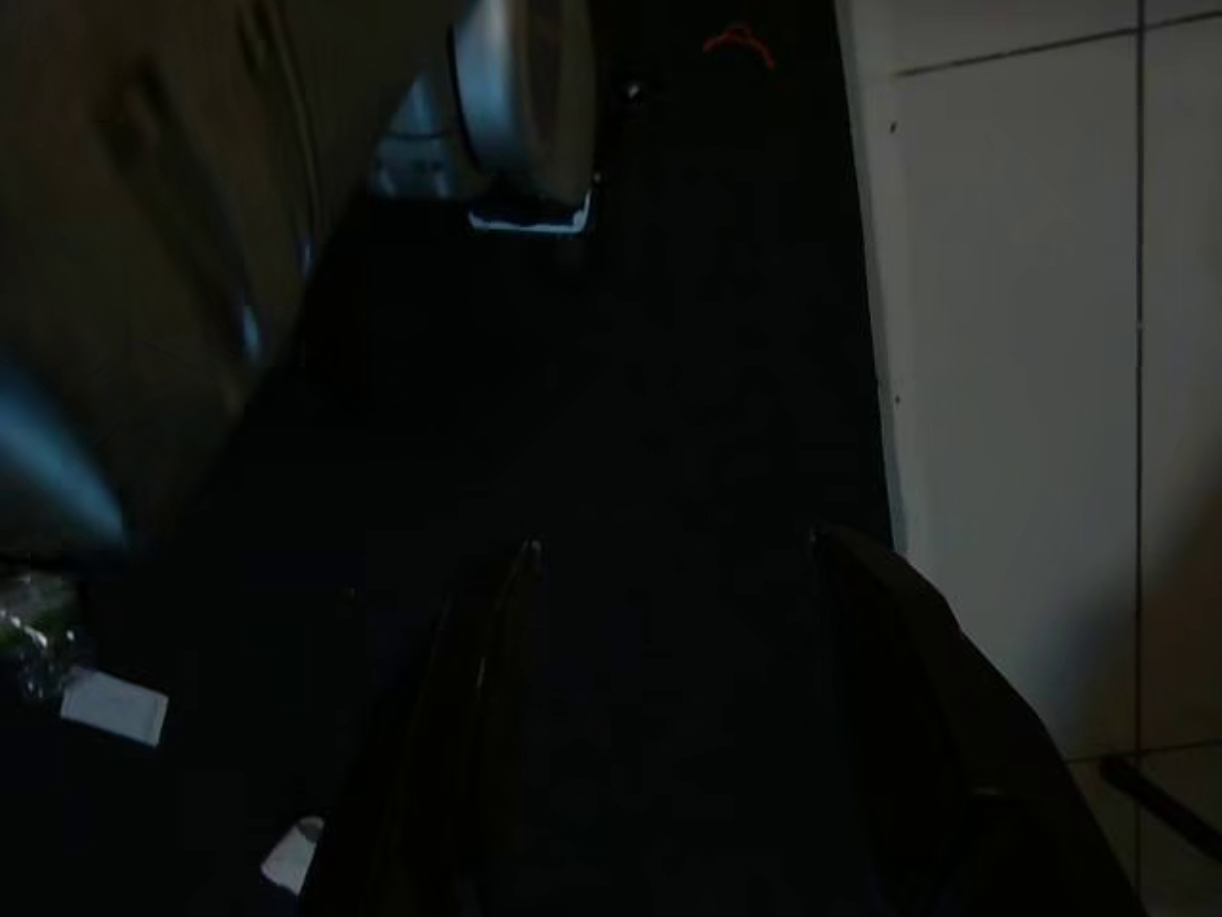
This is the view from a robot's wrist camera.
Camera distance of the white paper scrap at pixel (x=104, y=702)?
0.687 m, roughly.
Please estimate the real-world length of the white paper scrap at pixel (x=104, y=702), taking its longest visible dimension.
It measures roughly 0.086 m.
